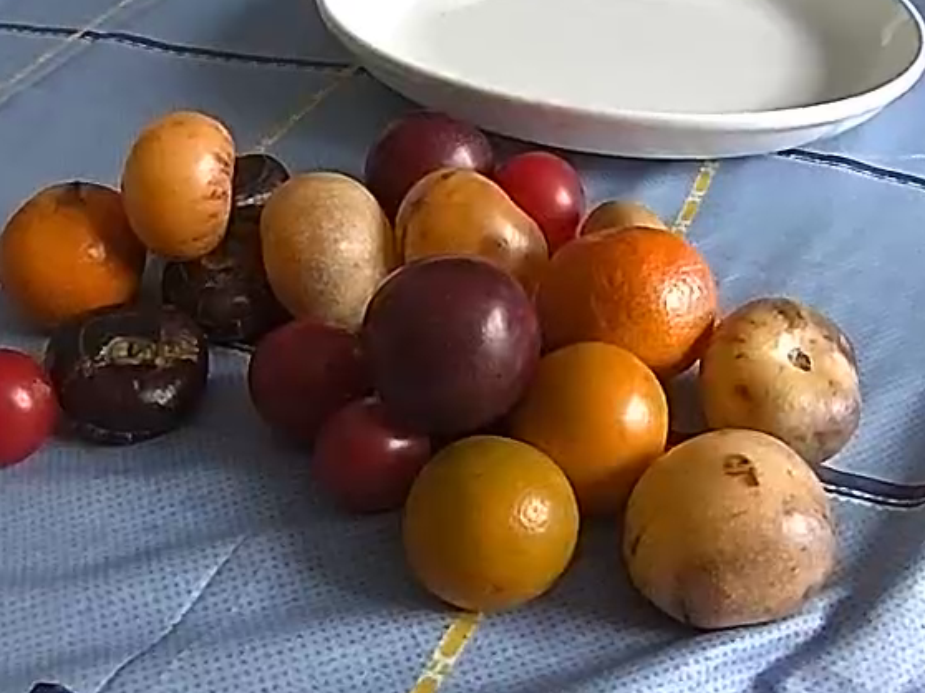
**Question:** If this picture were rotated 180 degrees, would the round tan fruit seen at (726, 526) end up to the left or right of the dark fruit seen at (450, 330)? Answer in JSON.
**Answer:** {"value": "left"}

**Question:** For an observer opposite the camera and looking at it, does the round tan fruit seen at (726, 526) appear to the left of the dark fruit seen at (450, 330)? Answer in JSON.
**Answer:** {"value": "yes"}

